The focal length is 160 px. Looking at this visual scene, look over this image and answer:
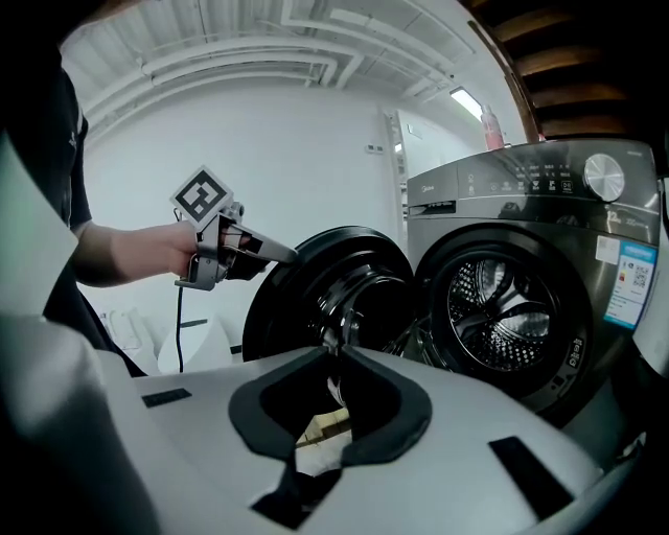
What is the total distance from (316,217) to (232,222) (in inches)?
48.42

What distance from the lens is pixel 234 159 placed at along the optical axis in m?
1.001

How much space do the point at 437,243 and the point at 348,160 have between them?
1369 millimetres

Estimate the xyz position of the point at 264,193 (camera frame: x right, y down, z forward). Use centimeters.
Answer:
(-57.7, -61.6, 115.3)

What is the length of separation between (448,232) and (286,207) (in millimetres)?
1215

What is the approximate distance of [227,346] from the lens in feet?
3.785

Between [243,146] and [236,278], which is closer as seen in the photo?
[236,278]

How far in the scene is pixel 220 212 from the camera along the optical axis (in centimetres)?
16.1

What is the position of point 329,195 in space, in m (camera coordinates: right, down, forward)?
(-0.056, -0.663, 1.348)

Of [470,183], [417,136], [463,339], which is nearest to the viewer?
[470,183]

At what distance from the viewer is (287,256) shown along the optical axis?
0.227 m

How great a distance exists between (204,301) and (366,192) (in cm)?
177.9

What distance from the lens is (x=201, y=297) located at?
42.34 inches

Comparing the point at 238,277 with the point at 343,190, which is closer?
the point at 238,277

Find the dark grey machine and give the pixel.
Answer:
[502, 183]

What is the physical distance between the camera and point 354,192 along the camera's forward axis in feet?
4.659

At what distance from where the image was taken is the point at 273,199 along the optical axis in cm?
118.6

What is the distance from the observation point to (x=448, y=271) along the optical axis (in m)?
0.368
